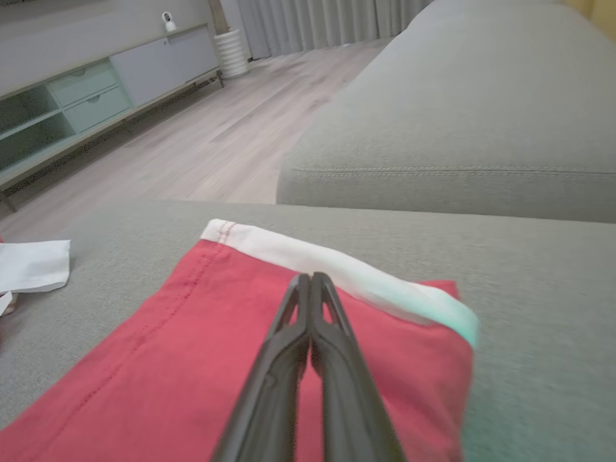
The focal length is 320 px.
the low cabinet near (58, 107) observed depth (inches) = 71.4
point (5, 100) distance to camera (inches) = 65.6
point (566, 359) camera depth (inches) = 5.5
